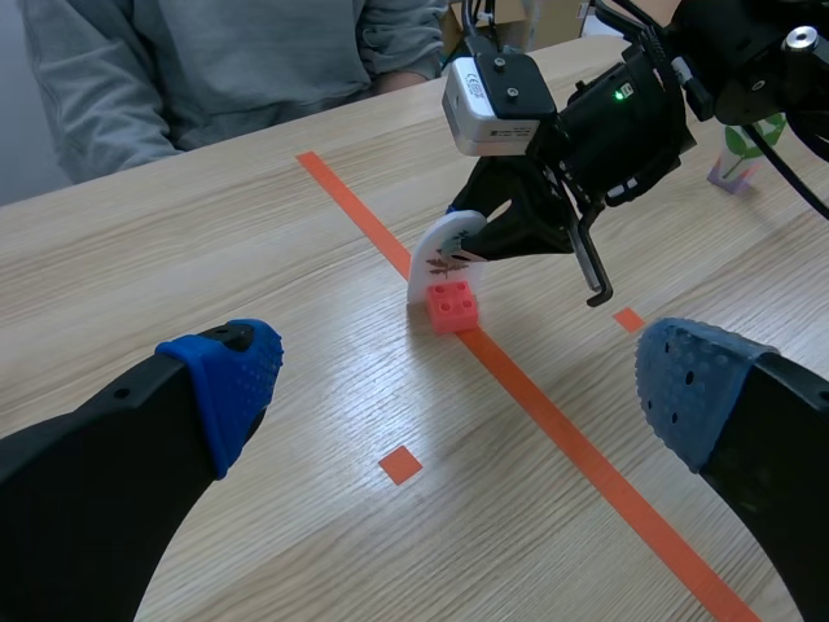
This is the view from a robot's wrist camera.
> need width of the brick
Best guess: 3.7 cm.
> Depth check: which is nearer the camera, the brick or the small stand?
The brick is nearer.
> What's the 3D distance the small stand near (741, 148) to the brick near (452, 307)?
About 34.0 cm, straight-line.
